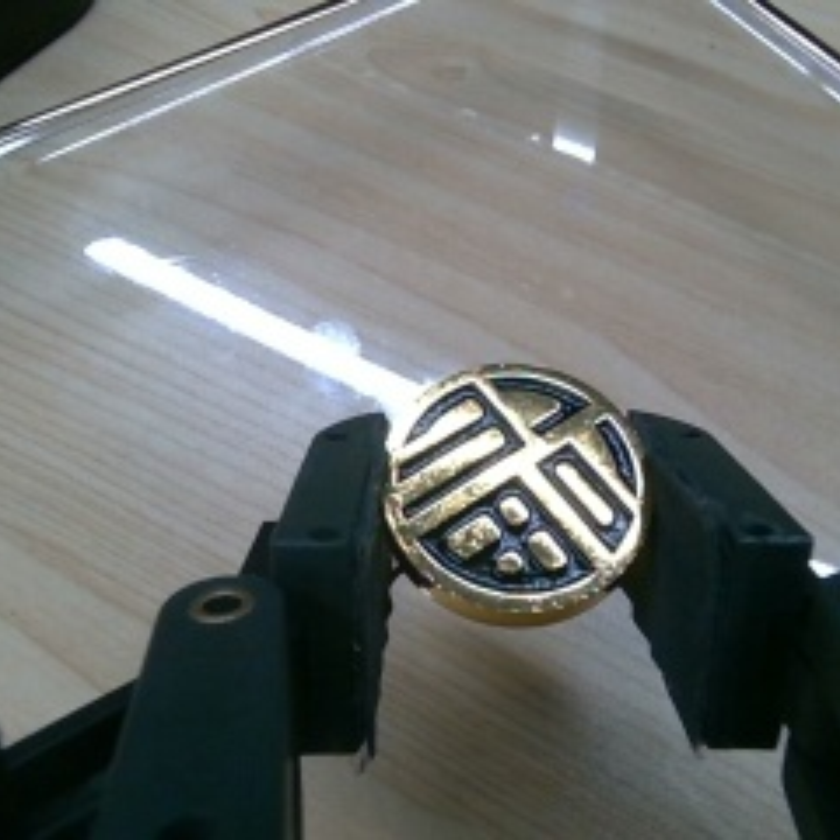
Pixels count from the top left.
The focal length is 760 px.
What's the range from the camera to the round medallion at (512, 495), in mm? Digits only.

79

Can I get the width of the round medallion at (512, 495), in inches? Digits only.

1.1

